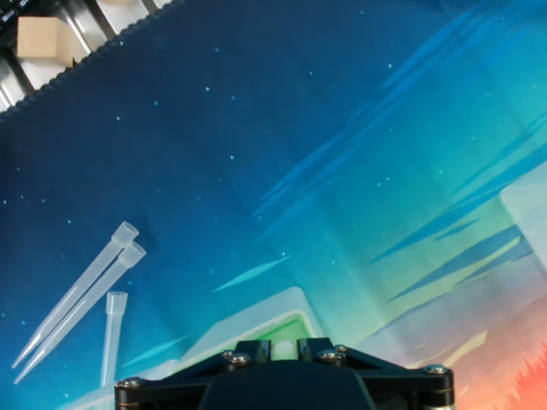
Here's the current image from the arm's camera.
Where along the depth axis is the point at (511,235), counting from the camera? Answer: 0.408 m
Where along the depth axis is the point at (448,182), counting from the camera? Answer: 0.411 m
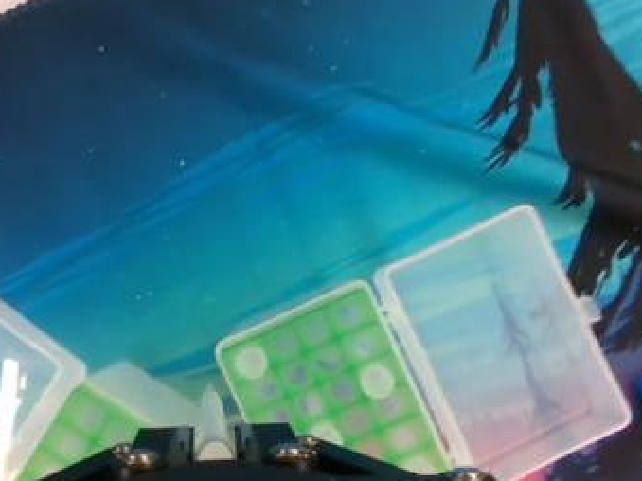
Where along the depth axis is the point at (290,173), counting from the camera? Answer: 0.576 m
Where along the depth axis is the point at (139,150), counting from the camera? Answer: 0.571 m
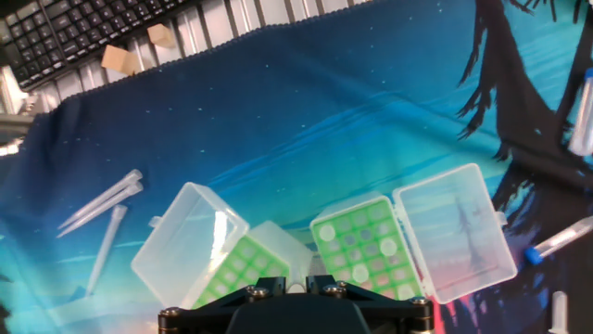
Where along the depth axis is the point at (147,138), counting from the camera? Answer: 0.603 m
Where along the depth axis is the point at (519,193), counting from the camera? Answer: 0.537 m
